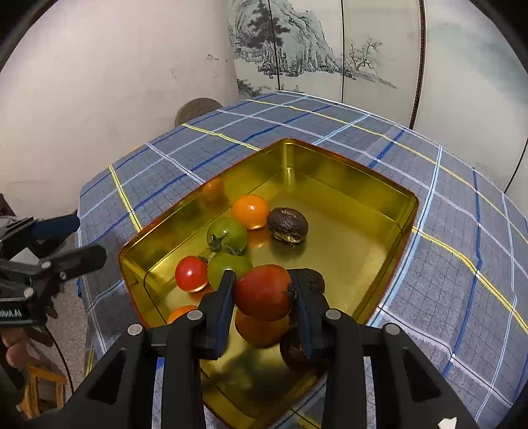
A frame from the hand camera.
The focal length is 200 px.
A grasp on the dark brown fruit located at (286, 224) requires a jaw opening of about 0.039 metres.
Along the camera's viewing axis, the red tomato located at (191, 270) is 0.154 metres out.
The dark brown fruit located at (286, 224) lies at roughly 0.175 metres from the camera.
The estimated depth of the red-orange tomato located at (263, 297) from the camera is 0.098 metres.
